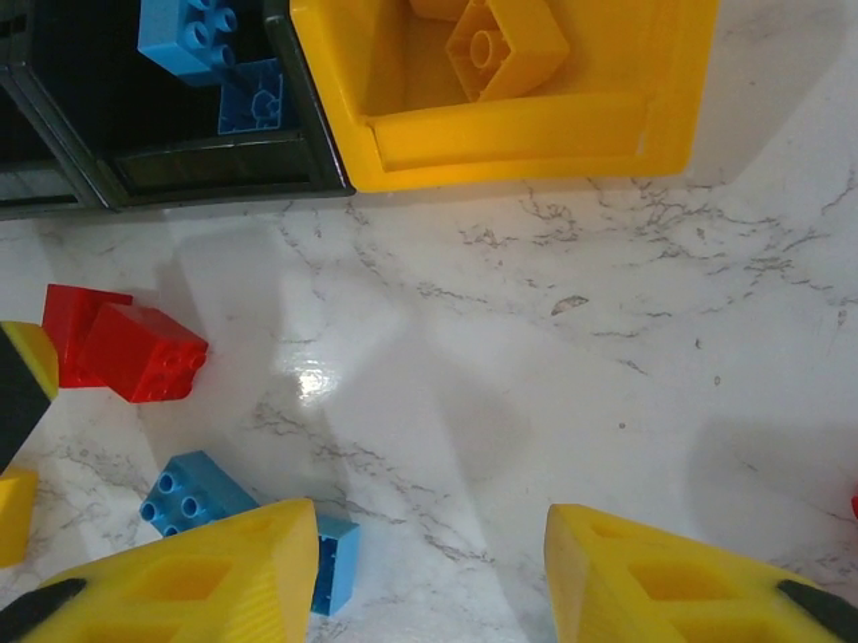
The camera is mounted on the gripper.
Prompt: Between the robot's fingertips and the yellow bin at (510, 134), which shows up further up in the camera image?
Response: the yellow bin at (510, 134)

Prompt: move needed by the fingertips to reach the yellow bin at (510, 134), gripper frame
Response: 2.6 centimetres right, 5.6 centimetres up, 12.1 centimetres forward

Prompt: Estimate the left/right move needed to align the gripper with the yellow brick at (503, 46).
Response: 2.6 centimetres right

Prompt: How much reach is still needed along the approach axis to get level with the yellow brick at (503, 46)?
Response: around 15.4 centimetres

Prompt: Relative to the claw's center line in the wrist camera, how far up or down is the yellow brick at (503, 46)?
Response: 8.5 centimetres up

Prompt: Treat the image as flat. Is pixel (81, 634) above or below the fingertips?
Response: below

